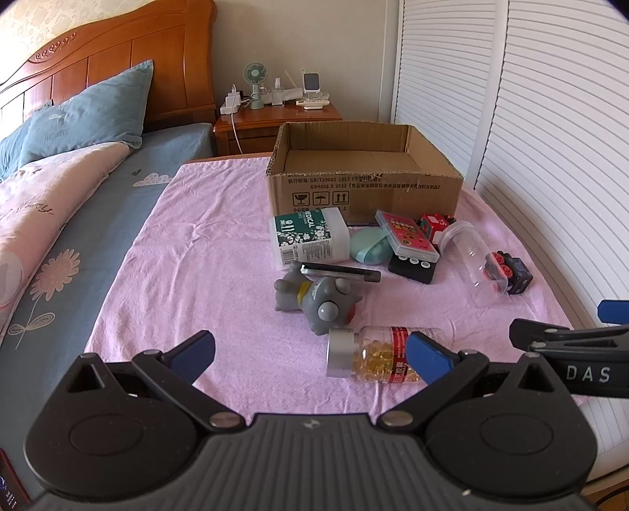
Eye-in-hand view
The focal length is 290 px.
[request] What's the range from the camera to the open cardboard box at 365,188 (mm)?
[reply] 338
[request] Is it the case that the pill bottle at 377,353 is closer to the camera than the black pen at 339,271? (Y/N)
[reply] Y.
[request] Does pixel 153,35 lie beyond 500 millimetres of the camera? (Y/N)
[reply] Y.
